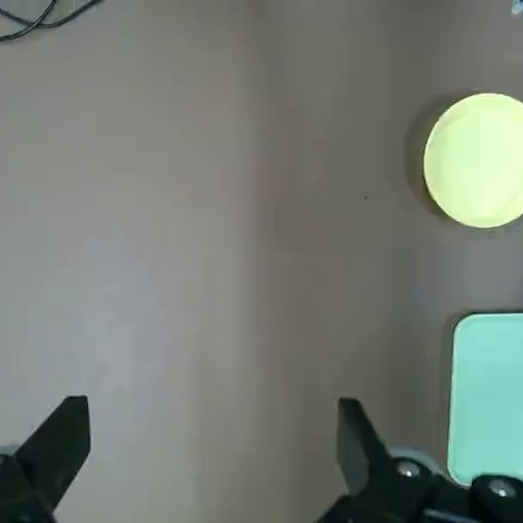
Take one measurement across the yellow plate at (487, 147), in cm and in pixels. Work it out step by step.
Real size ≈ 18.6 cm
Edge pixels: (486, 94), (486, 227)
Apparent size = 227 - 94 = 133 px
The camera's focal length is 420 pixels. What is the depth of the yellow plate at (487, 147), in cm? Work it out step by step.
Depth = focal length * real size / apparent size = 420 * 18.6 / 133 = 58.7 cm
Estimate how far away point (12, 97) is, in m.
0.56
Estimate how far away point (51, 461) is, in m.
0.11
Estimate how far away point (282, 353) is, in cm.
61.4
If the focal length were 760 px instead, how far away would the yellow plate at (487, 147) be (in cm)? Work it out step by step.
Depth = focal length * real size / apparent size = 760 * 18.6 / 133 = 106.3 cm
